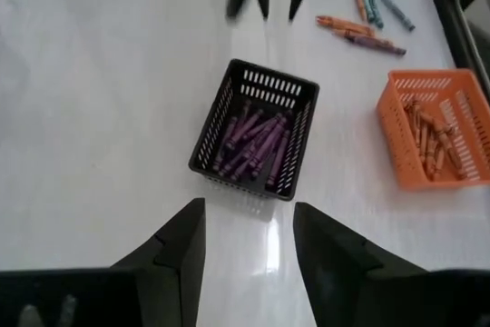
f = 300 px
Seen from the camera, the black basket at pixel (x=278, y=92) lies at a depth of fifteen inches.
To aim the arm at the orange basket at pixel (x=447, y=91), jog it twelve inches to the right and zero inches up.
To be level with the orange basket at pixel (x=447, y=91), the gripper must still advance twelve inches.
